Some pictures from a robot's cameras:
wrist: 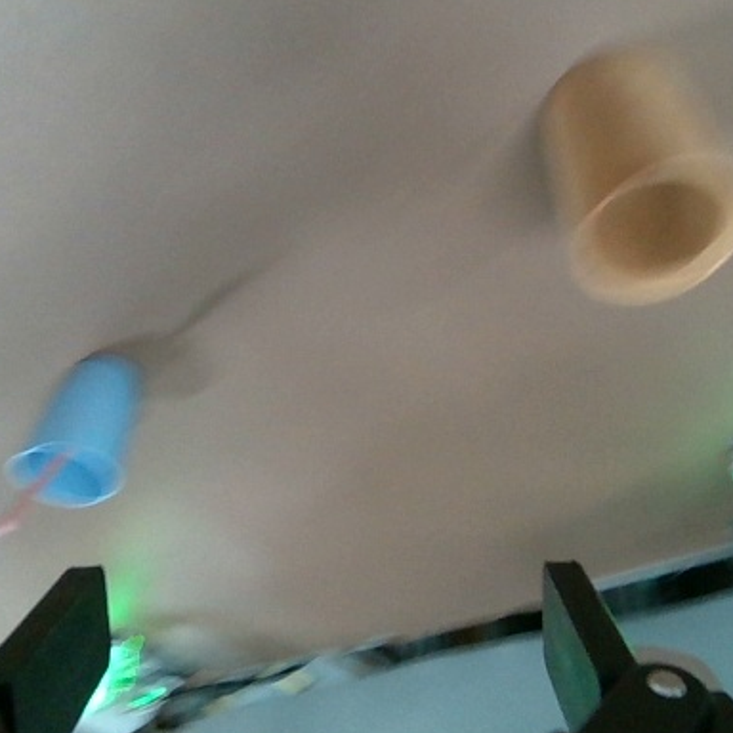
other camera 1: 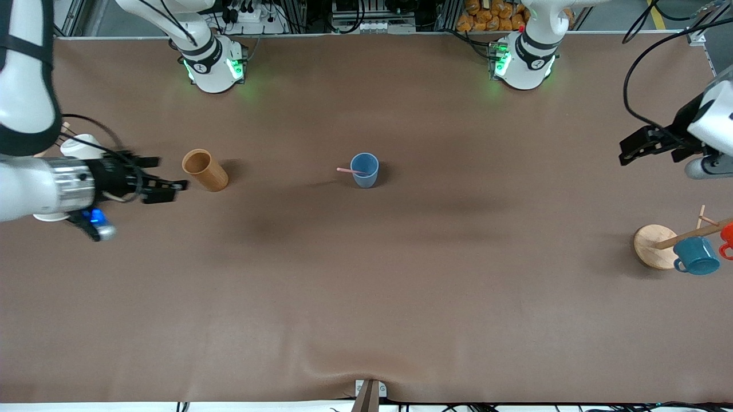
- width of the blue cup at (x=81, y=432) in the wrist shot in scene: 72mm
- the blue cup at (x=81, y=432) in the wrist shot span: 131mm
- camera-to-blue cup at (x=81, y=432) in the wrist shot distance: 564mm
